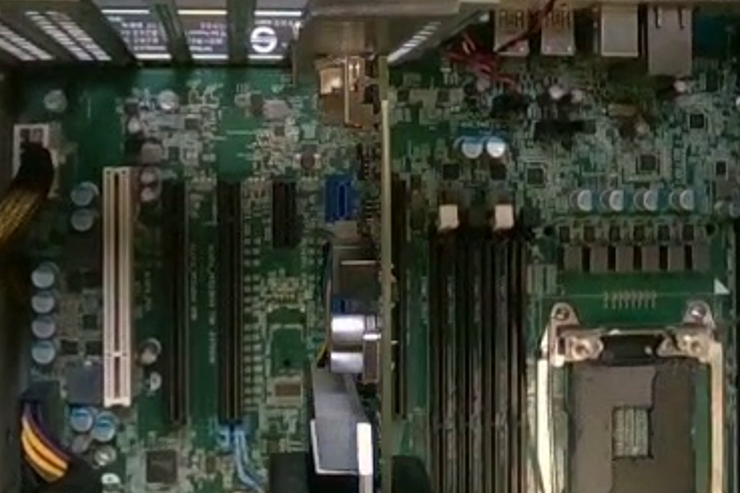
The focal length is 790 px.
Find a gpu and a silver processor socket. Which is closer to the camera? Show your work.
Gpu: at (339, 437), depth ~ 12.4 cm
Silver processor socket: at (632, 415), depth ~ 30.7 cm
Depths: 12.4 < 30.7
Closer: gpu
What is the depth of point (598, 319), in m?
0.31
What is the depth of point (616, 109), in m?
0.31
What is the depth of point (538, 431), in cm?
30.4
